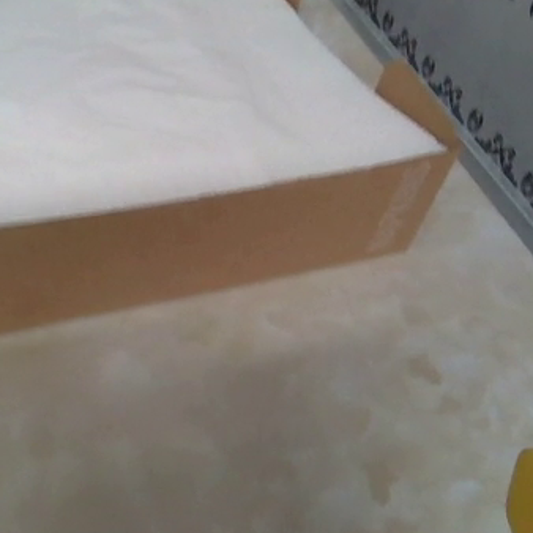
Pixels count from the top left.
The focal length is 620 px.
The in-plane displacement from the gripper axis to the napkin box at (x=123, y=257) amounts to 0.026 metres left and 0.021 metres down.
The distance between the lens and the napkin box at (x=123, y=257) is 0.207 metres.
